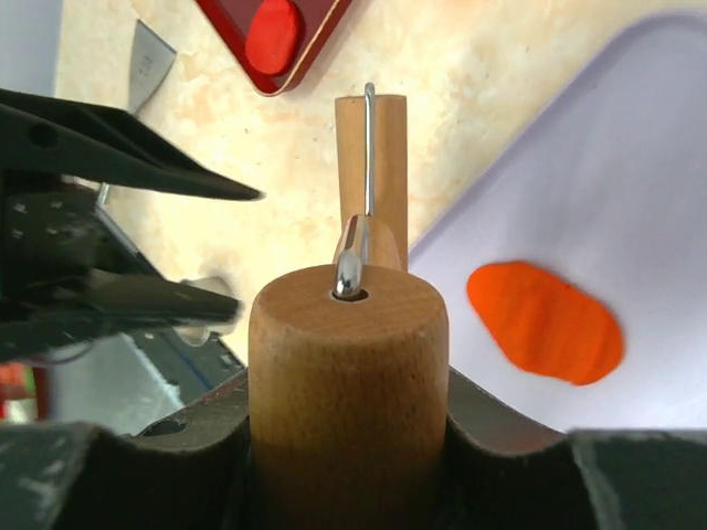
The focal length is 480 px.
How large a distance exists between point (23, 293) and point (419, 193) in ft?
0.818

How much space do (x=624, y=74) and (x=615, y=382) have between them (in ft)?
0.586

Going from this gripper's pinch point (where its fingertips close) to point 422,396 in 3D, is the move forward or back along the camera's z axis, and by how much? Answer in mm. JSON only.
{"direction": "back", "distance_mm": 77}

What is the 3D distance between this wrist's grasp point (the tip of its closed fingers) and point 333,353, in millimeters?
83

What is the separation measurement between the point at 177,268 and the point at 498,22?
43.3cm

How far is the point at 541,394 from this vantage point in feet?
1.019

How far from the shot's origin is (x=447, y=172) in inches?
13.19

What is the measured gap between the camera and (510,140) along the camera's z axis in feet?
0.999

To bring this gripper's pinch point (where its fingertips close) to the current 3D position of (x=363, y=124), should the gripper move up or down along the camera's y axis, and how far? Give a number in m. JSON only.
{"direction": "up", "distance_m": 0.078}

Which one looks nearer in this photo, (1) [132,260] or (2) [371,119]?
(2) [371,119]

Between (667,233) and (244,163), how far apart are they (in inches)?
14.22

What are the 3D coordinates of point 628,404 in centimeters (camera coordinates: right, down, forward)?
(16.4, 8.4, 27.8)

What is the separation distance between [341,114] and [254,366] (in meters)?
0.147

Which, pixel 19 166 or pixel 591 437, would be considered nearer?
pixel 591 437

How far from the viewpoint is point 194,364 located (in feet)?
1.840

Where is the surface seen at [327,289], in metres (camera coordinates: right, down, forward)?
(-0.004, 0.004, 0.084)

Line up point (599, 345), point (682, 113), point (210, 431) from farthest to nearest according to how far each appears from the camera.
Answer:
point (599, 345), point (682, 113), point (210, 431)

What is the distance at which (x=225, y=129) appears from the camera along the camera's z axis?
48.4 cm

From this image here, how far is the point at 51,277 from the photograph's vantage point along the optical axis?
0.207m

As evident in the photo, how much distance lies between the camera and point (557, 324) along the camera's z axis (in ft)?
0.970

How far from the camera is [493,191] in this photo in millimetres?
315

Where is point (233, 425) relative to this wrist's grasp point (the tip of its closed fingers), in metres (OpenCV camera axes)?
(-0.019, 0.004, -0.074)

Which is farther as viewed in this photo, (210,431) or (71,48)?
(71,48)

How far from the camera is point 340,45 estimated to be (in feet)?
1.254

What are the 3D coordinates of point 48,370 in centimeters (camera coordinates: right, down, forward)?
(-54.9, 19.0, 86.4)

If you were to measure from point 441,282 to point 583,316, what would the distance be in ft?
0.328

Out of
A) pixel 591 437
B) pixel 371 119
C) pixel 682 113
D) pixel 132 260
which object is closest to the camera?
pixel 591 437
